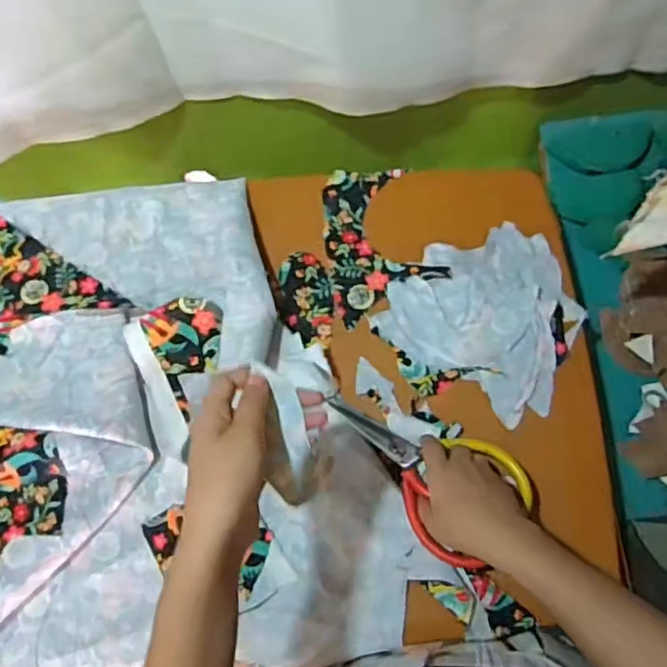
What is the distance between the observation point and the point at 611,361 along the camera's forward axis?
720 mm

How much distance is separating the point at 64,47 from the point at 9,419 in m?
0.438

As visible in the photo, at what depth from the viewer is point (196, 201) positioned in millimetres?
690

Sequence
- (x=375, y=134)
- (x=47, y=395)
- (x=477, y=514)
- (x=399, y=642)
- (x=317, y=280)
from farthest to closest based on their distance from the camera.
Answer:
(x=375, y=134) → (x=317, y=280) → (x=47, y=395) → (x=399, y=642) → (x=477, y=514)

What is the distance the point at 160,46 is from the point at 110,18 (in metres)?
0.058

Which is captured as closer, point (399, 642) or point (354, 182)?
point (399, 642)

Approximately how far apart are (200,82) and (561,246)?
500mm

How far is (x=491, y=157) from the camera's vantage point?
904 mm

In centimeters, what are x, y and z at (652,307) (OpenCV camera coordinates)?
(36.4, -3.0, 70.6)

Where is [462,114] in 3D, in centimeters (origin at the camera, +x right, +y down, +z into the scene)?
(17.8, -30.0, 87.4)

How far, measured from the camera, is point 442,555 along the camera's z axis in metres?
0.547

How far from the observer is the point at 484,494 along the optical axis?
496mm

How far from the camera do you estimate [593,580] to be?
0.425m

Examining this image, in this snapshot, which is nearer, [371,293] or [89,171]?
[371,293]

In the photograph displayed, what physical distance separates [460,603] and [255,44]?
0.654 m

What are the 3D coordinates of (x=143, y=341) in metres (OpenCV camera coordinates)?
(-0.186, 0.009, 0.629)

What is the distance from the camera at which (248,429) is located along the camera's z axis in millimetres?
385

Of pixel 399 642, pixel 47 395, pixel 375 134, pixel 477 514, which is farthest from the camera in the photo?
pixel 375 134

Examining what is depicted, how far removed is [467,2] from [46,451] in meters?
0.635

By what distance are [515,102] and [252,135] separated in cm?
38.7

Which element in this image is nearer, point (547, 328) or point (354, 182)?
point (547, 328)

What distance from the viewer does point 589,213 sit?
0.793m

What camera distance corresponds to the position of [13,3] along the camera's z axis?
2.312 feet
